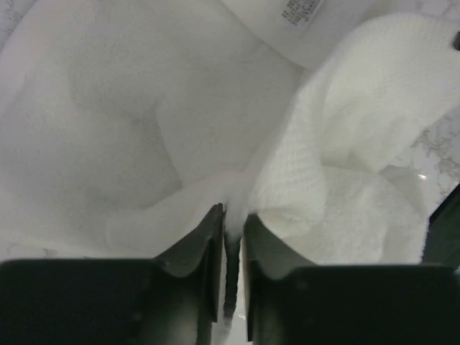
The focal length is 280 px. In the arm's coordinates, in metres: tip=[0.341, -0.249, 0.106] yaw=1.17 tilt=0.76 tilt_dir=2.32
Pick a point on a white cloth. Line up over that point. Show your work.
White cloth: at (134, 100)
Going straight down, the gripper lands at: (191, 175)
Offset right in the picture ≈ -0.042 m
Offset up in the picture ≈ 0.060 m
Picture right, in the arm's axes = (cos(yaw), sin(yaw)) = (cos(1.17), sin(1.17)) = (0.390, 0.921)
Picture up, in the arm's axes = (-sin(yaw), cos(yaw)) = (-0.921, 0.390)
Move = offset right * picture right + offset up * picture up = -0.042 * (0.390, 0.921) + 0.060 * (-0.921, 0.390) = (-0.072, -0.015) m
New position = tip + move = (0.341, -0.249) + (-0.072, -0.015) = (0.269, -0.264) m
Distance to move = sqrt((-0.072)^2 + (-0.015)^2) = 0.074 m
Lined up already (within 0.02 m)? 0.074 >= 0.02, so no
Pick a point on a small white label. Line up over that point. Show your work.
Small white label: at (299, 12)
Going straight down, the gripper lands at: (191, 175)
Offset right in the picture ≈ 0.098 m
Offset up in the picture ≈ 0.136 m
Picture right, in the arm's axes = (cos(yaw), sin(yaw)) = (cos(1.17), sin(1.17)) = (0.390, 0.921)
Picture up, in the arm's axes = (-sin(yaw), cos(yaw)) = (-0.921, 0.390)
Move = offset right * picture right + offset up * picture up = 0.098 * (0.390, 0.921) + 0.136 * (-0.921, 0.390) = (-0.087, 0.143) m
New position = tip + move = (0.341, -0.249) + (-0.087, 0.143) = (0.254, -0.106) m
Distance to move = sqrt((-0.087)^2 + 0.143^2) = 0.167 m
Lined up already (within 0.02 m)? 0.167 >= 0.02, so no
